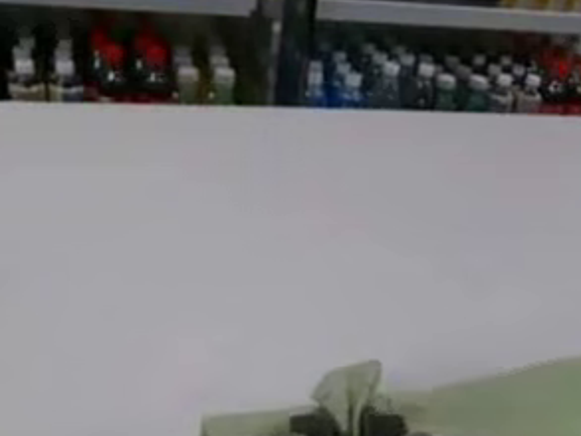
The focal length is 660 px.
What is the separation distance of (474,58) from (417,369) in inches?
54.56

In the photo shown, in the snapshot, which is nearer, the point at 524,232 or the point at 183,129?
the point at 524,232

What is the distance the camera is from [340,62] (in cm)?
143.5

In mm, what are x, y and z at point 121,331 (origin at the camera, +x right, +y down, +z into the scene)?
(-81, 55, 312)

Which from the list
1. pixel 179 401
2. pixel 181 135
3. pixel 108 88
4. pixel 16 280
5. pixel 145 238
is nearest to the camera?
pixel 179 401

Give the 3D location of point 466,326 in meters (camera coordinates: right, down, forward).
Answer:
(0.096, 0.059, 0.351)

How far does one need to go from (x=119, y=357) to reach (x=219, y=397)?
0.05 metres

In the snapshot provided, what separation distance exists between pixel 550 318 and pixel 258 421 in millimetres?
193

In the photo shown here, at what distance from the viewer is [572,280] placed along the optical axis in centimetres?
40.1

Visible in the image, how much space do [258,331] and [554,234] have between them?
237 mm

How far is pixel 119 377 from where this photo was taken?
28.7 cm

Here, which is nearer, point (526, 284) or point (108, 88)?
point (526, 284)

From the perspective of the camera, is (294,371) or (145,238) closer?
(294,371)

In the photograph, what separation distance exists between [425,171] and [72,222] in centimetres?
26.2

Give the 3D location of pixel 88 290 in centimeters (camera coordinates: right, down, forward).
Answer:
(-10.3, 3.7, 33.5)

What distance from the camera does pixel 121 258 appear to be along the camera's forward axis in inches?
14.23

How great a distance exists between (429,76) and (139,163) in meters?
1.03

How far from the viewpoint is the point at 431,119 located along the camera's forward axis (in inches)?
23.46

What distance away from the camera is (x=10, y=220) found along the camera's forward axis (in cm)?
37.9

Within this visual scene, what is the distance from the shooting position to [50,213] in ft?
1.28

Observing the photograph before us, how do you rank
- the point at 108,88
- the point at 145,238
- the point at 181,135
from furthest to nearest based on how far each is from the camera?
the point at 108,88 > the point at 181,135 > the point at 145,238

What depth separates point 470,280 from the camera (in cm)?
38.7

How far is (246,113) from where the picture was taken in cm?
54.9
